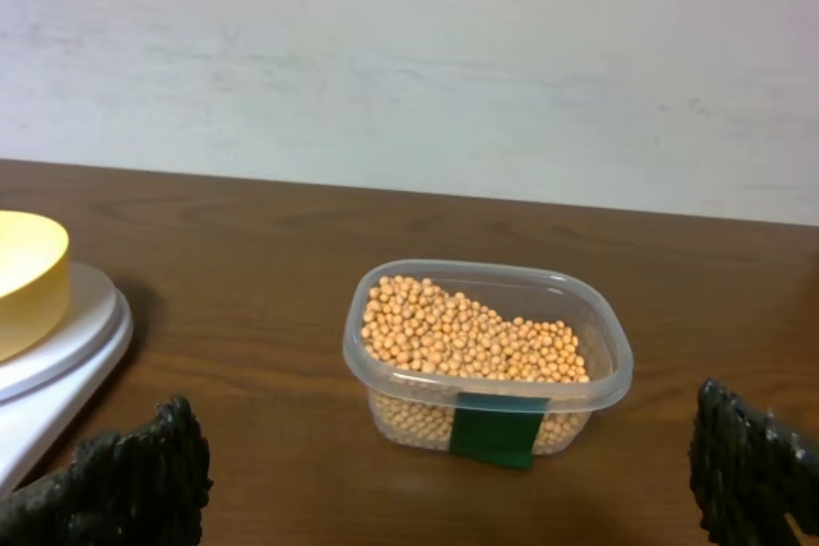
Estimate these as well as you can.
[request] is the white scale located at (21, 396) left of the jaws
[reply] yes
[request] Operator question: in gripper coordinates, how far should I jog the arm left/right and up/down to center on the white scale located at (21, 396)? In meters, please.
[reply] In gripper coordinates, pointing the fingers straight at the white scale located at (21, 396) calls for a shift of 0.229 meters left and 0.104 meters down.
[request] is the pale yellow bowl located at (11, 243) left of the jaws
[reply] yes
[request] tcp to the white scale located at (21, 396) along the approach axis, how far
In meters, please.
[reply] In the gripper's forward direction, the gap from the tips to the white scale located at (21, 396) measures 0.142 meters.
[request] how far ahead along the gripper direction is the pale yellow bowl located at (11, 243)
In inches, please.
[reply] Measured along the approach axis, the fingertips are short of the pale yellow bowl located at (11, 243) by 8.4 inches.
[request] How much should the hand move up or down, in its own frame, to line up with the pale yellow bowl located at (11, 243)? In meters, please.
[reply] For the arm to point straight at the pale yellow bowl located at (11, 243), its up/down shift in the gripper's frame is 0.041 meters down.
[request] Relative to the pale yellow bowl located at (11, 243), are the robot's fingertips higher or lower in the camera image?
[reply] The robot's fingertips are lower in the camera image.
